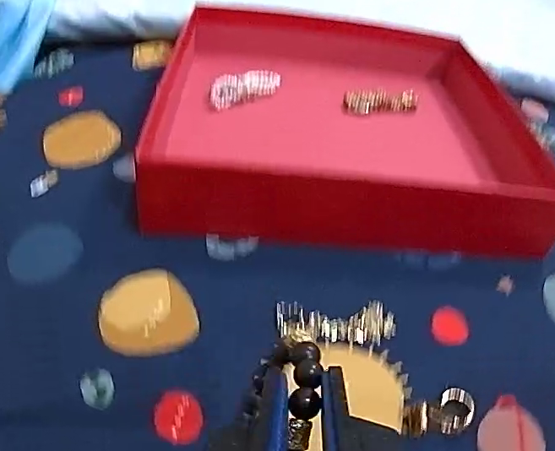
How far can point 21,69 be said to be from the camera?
0.398 metres

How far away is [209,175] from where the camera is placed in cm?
24.3

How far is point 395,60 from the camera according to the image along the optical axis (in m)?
0.448

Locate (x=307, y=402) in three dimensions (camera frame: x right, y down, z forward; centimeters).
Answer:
(0.7, 4.4, 12.3)

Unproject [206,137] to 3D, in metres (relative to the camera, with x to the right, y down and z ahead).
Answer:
(-0.048, -0.059, 0.343)

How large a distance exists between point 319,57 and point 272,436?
404mm

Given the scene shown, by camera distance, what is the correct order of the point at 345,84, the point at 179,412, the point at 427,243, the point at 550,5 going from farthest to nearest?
the point at 550,5
the point at 345,84
the point at 427,243
the point at 179,412

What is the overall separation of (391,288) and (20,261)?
193 millimetres

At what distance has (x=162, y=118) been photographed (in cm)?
30.3

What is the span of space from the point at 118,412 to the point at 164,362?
3.1 centimetres

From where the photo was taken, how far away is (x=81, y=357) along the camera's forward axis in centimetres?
21.0

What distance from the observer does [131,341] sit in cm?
21.9

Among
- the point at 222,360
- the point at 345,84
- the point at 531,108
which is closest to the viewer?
the point at 222,360

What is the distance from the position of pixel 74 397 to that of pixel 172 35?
34.2 cm

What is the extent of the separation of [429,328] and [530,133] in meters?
0.161

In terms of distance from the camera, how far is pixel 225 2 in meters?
0.456

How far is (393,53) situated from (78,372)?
37.5 cm

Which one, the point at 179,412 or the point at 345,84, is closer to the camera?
the point at 179,412

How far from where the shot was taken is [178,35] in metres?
0.436

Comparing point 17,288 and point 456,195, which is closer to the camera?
point 17,288

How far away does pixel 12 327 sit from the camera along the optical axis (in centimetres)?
21.5

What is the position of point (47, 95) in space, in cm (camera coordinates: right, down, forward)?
(-18.1, -10.3, 37.2)

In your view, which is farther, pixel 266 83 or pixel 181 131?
pixel 266 83
